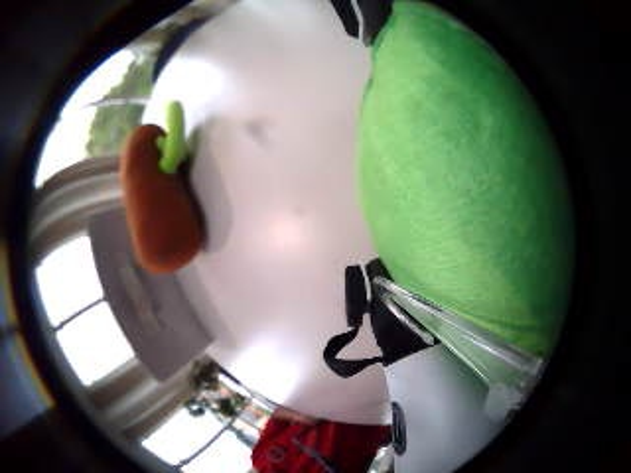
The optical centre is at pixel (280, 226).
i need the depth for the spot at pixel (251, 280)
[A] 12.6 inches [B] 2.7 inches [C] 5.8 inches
[C] 5.8 inches

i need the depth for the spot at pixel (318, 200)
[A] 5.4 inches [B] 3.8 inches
[B] 3.8 inches

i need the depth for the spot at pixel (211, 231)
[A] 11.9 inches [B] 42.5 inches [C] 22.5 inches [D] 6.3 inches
[D] 6.3 inches

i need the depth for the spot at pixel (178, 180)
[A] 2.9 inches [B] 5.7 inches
[B] 5.7 inches

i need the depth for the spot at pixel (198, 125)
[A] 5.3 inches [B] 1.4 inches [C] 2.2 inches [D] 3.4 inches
[A] 5.3 inches

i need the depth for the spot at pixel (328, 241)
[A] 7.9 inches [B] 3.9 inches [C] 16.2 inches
[B] 3.9 inches

